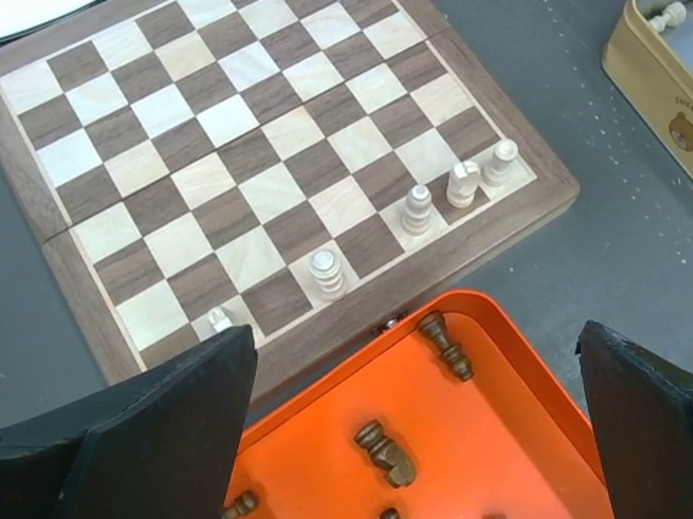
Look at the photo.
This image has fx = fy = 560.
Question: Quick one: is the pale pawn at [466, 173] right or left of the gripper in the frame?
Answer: right

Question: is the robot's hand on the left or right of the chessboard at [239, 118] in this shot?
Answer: right

